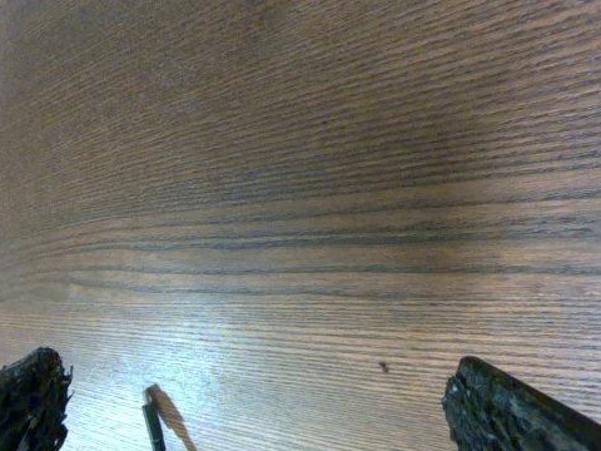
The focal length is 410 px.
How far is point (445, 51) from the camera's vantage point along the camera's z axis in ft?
0.400

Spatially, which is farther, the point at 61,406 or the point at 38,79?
the point at 38,79

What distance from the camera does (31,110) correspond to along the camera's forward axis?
215 mm

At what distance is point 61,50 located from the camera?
195 mm

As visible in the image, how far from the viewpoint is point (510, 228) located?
0.123 metres

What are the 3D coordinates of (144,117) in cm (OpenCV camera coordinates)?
(-7.1, -4.9, 17.8)

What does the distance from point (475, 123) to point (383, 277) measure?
2.22 inches

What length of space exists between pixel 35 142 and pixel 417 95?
0.209m

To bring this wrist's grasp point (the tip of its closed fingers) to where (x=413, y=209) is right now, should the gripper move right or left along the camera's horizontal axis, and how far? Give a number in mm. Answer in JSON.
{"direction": "right", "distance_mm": 45}

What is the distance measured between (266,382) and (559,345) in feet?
0.356

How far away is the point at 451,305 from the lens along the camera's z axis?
0.135 m

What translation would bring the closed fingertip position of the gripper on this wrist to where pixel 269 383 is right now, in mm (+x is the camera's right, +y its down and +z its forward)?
(-4, 34, 81)

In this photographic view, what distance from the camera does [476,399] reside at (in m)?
0.089

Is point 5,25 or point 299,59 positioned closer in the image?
point 299,59

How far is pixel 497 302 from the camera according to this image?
5.07 inches

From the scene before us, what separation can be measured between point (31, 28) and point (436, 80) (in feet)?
0.684

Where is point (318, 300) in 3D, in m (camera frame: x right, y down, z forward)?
(0.007, 0.028, 0.156)

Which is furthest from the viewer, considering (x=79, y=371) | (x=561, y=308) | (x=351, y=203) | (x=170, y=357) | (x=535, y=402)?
(x=79, y=371)

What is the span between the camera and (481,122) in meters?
0.121

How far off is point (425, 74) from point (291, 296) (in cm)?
9.1

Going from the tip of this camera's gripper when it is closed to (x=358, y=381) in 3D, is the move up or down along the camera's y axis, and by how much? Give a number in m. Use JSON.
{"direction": "down", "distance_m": 0.024}

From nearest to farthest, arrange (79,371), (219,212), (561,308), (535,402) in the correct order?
(535,402) → (561,308) → (219,212) → (79,371)

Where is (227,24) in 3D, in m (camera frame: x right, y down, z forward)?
(-0.028, -0.076, 0.151)

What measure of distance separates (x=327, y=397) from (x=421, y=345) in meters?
0.046

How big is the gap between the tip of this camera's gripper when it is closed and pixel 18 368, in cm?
5.1

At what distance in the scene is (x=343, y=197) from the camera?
14.4 cm

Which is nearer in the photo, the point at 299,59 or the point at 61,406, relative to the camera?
the point at 61,406
